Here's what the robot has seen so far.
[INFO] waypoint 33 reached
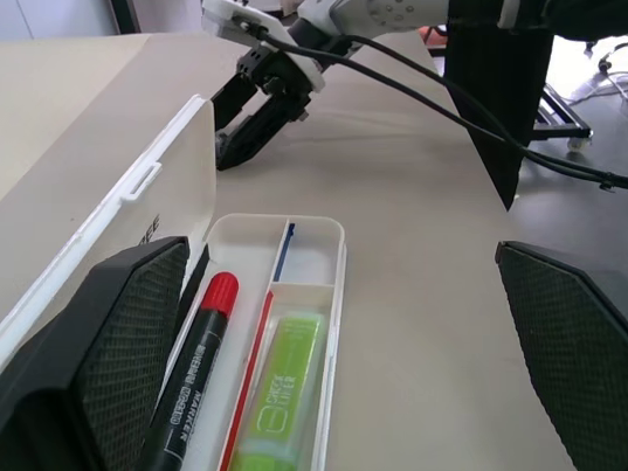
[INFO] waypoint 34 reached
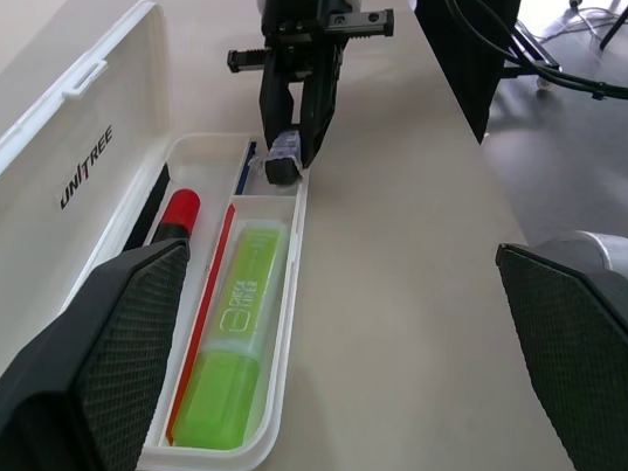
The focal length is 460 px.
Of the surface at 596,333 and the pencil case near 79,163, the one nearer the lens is the surface at 596,333.
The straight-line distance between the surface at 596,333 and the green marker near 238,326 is 5.9 in.
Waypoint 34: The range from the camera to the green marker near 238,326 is 7.8 in.
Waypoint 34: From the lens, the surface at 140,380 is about 2.9 in away.
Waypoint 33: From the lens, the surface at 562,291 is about 3.1 in away.
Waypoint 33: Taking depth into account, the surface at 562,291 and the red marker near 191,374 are 6.9 in apart.
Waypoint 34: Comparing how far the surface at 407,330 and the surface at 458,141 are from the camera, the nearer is the surface at 407,330.
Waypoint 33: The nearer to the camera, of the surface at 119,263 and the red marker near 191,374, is the surface at 119,263.
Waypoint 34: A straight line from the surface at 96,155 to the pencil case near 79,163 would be 0.6 in long.
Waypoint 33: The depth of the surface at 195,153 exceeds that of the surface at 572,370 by 7.0 in.
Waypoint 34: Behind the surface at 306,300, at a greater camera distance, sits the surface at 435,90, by 5.2 in.
